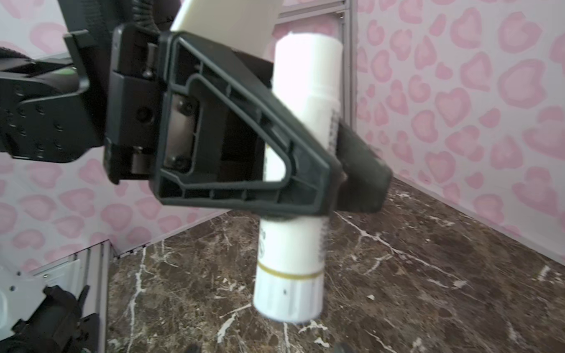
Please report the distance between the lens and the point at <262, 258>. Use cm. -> Depth: 10.1 centimeters.
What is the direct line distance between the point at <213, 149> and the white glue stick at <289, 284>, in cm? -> Somewhere around 5.9 centimeters.
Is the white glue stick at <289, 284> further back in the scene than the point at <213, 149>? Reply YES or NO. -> NO
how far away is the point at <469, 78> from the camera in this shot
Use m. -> Somewhere near 0.557 meters.
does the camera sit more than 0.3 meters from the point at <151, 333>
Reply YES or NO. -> YES
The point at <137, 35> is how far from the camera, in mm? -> Close to 112 millimeters.
